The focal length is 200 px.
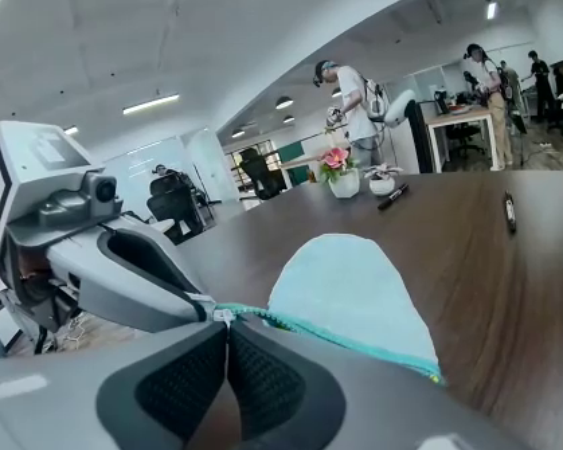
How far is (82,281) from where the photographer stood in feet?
0.24

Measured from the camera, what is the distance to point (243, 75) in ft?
11.12

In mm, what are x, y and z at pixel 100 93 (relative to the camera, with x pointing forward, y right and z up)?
(2596, -3496, 2767)

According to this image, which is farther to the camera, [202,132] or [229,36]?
[202,132]

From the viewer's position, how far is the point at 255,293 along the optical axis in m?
0.31

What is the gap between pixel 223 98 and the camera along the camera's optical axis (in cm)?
413.0

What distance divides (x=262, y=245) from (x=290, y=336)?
386mm

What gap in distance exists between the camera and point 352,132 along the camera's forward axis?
71.49 inches

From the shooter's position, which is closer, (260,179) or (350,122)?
(350,122)

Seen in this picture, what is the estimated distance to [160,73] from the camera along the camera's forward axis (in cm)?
318.4

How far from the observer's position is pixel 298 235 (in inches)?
18.21

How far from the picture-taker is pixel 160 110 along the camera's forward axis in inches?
158.99

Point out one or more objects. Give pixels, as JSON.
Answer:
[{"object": "pouch", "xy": [339, 285]}]

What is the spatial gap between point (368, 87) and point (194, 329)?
225.5cm

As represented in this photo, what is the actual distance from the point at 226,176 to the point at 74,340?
4.76m

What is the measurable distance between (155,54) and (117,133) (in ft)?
6.74

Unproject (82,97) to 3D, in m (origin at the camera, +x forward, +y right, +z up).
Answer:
(2.344, -3.728, 2.612)

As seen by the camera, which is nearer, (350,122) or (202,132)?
(350,122)
